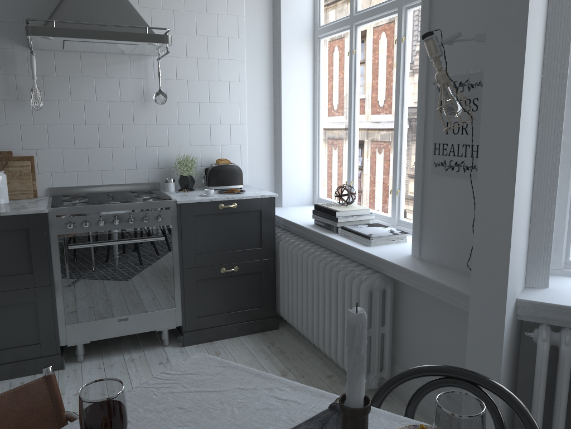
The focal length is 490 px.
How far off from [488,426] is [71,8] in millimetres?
3166

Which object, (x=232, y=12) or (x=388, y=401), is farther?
(x=232, y=12)

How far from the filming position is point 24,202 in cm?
325

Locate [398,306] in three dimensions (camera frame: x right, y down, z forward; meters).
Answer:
(0.63, 0.51, 2.78)

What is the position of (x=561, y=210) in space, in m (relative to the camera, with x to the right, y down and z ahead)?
(1.24, -0.02, 2.22)

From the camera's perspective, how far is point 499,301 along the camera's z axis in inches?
72.1

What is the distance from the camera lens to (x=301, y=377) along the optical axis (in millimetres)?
3027

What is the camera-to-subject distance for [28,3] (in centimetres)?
329

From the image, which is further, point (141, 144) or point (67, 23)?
point (141, 144)

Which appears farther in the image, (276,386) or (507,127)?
(507,127)

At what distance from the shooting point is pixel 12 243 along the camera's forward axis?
2.94m

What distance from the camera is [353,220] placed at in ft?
10.5

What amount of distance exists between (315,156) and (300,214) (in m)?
0.62

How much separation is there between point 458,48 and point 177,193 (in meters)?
2.20

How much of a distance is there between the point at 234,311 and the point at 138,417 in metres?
2.43

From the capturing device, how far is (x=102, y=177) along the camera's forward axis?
12.0ft

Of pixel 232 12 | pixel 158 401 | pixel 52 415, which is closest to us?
pixel 158 401

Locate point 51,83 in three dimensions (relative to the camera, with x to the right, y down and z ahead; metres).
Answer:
(-1.62, -0.91, 3.42)

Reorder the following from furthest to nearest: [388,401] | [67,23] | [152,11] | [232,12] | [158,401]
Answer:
[232,12], [152,11], [67,23], [388,401], [158,401]

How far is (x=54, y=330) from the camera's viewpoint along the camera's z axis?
310cm

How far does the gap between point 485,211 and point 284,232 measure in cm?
211

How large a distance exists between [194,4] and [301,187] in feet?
5.44

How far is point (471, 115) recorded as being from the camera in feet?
6.43
